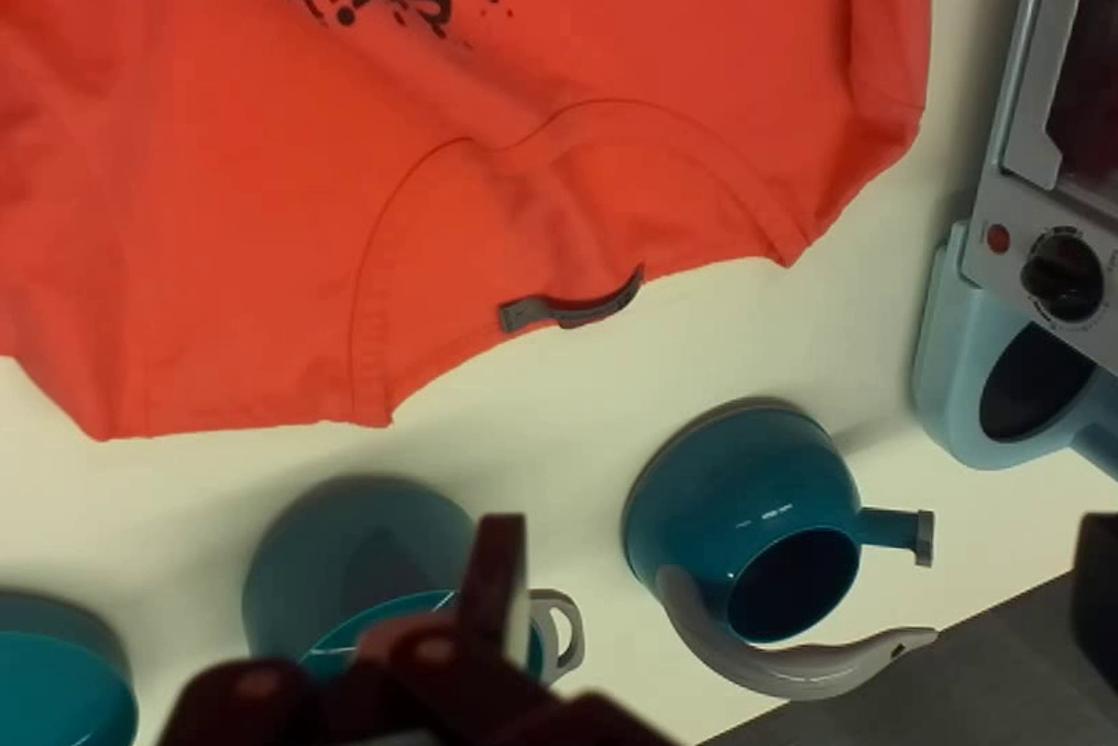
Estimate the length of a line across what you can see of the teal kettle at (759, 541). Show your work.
Actual size ≈ 15.0 cm
Opposite edges: (653, 457), (902, 655)
Apparent size = √((902 − 653)² + (655 − 457)²) = 318 px
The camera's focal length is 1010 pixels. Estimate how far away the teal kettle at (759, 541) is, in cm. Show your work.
Distance from the camera = focal length × actual size ÷ apparent size = 1010 × 15.0 ÷ 318 = 47.6 cm
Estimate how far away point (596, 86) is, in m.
0.38
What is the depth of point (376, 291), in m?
0.39
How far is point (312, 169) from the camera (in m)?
0.35
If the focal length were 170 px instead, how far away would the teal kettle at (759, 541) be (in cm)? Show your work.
Distance from the camera = focal length × actual size ÷ apparent size = 170 × 15.0 ÷ 318 = 8.0 cm
